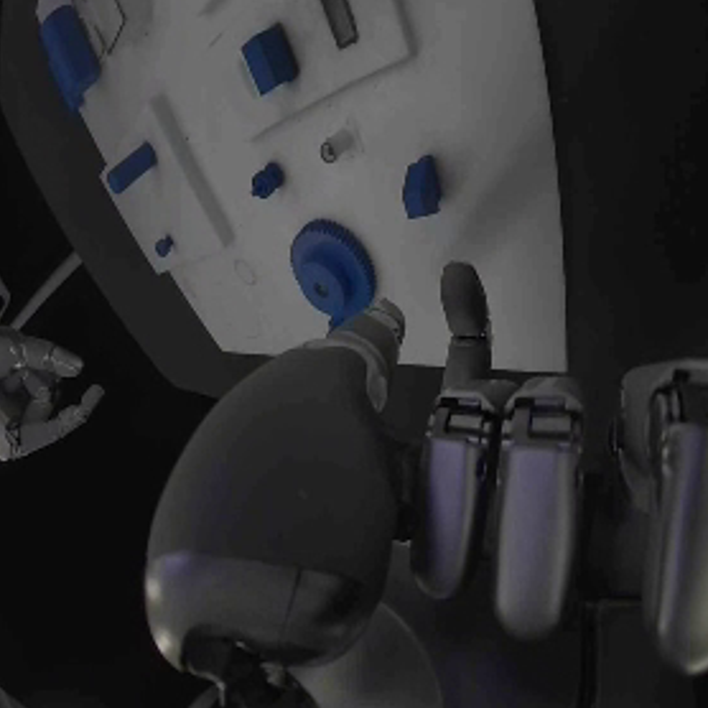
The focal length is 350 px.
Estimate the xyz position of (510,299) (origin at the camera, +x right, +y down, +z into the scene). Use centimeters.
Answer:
(8.7, -2.5, 17.8)

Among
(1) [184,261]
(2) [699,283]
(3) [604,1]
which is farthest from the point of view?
(1) [184,261]

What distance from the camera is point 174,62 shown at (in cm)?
18.2

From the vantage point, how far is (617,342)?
0.163 metres

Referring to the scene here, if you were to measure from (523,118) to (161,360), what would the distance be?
65.4 centimetres

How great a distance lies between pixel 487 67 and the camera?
11.5 centimetres

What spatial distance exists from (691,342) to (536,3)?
0.546 feet

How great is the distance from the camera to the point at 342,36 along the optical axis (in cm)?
12.7

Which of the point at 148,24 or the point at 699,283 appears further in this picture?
the point at 148,24

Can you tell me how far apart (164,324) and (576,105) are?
1.735 feet

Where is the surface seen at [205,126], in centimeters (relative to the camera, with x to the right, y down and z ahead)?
(-10.4, -12.2, 20.6)

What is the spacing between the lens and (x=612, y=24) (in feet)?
0.269

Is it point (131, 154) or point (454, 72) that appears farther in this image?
point (131, 154)

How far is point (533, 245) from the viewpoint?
0.500 feet

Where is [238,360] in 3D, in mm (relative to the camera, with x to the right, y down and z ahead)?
(-142, 6, 412)

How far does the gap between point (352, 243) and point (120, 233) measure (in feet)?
1.156

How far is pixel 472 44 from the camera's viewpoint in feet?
0.366

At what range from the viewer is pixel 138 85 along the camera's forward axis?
20.8cm

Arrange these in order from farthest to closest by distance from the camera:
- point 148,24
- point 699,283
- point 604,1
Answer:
point 148,24 > point 699,283 > point 604,1

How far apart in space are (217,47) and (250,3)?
2.8 cm

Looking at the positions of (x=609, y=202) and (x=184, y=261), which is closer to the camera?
(x=609, y=202)

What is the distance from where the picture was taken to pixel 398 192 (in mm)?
173

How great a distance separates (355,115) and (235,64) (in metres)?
0.073
